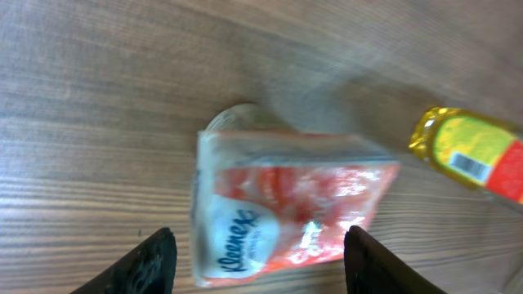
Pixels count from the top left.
Query: Sideways move to line up with the packet at (289, 186), please.
Result: Around 1.0 centimetres to the right.
Query: Determine the vertical component, in the gripper camera image, of the packet at (289, 186)'s offset from the gripper's pointing line.
Result: Approximately 2.3 centimetres up.
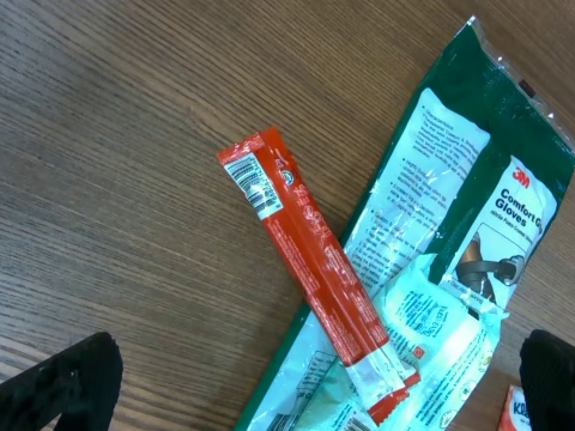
Query: Sideways move to line up with the thin red stick sachet at (256, 162), please.
Result: Around 3.2 centimetres to the left.
Query: Determine the vertical component, in the gripper camera image, of the thin red stick sachet at (256, 162)'s offset from the gripper's pointing line.
Result: Approximately 1.2 centimetres up.
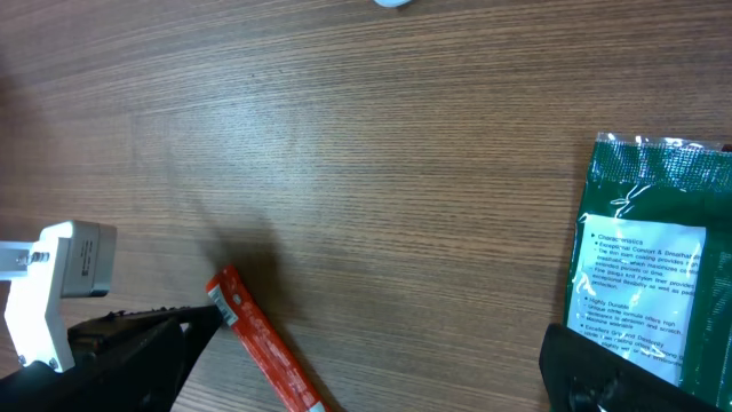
Query: Sideways move to line up with the thin pale green packet at (649, 284), please.
Result: Around 14.8 centimetres to the right.
